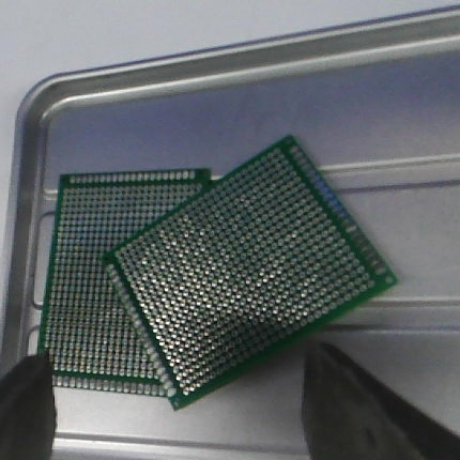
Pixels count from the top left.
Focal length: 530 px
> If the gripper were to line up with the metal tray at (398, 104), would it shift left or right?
right
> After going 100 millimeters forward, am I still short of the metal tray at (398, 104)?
No.
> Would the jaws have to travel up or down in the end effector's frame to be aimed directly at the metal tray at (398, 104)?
Up.
